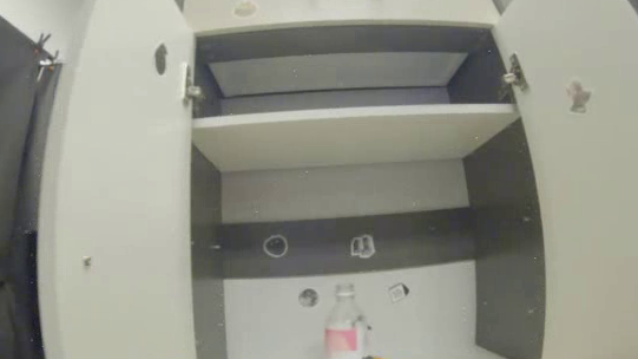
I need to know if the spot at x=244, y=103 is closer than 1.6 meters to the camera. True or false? True.
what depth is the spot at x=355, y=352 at Approx. 0.49 meters.
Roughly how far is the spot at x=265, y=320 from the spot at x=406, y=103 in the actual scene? Approx. 0.61 meters.
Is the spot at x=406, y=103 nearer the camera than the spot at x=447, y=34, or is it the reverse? The spot at x=447, y=34.
